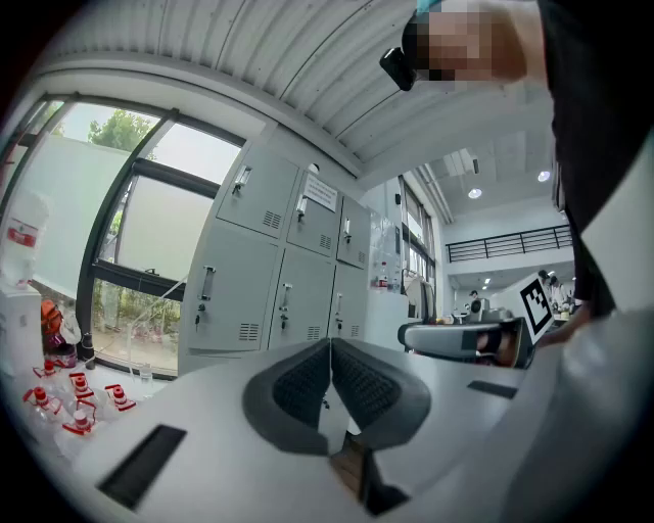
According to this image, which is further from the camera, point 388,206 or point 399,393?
point 388,206

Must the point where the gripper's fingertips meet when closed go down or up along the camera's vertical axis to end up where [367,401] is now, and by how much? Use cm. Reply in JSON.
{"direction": "down", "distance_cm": 2.3}

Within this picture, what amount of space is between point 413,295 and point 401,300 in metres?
1.15

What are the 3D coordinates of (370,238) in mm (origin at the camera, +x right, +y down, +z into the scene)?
(304, -169, 1062)

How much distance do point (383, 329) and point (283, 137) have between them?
190.3cm

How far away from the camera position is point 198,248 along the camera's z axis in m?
0.42

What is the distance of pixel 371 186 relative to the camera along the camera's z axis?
6.136 feet

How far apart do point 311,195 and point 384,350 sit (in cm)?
80.2

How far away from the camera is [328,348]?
0.10 m

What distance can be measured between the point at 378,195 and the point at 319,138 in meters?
1.23

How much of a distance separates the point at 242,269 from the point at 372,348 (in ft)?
1.79

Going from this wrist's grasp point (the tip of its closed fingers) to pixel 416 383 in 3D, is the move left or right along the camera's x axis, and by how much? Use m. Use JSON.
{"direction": "right", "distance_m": 0.030}

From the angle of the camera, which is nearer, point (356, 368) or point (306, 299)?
point (356, 368)

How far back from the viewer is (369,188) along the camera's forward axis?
1911 millimetres

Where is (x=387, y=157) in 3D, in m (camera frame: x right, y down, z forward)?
(0.696, -1.208, 1.515)

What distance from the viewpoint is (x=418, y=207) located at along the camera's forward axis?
4.58 metres

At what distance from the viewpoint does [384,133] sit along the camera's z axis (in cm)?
136.5

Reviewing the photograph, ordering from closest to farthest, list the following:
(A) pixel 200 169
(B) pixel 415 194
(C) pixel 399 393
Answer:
(C) pixel 399 393, (A) pixel 200 169, (B) pixel 415 194

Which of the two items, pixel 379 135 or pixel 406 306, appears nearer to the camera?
pixel 406 306

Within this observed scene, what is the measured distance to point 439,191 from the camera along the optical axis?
4.23 m

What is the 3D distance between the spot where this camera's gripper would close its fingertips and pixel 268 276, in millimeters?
528

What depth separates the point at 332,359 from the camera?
0.330 feet

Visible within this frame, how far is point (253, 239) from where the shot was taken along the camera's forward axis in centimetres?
55.9

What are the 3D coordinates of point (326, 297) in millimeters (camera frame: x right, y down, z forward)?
(-4, 175, 748)

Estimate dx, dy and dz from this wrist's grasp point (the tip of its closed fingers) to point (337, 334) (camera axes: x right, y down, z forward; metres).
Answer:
(0.046, 0.326, 0.653)

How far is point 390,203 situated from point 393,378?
110.29 inches

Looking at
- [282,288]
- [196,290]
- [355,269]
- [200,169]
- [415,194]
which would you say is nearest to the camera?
[196,290]
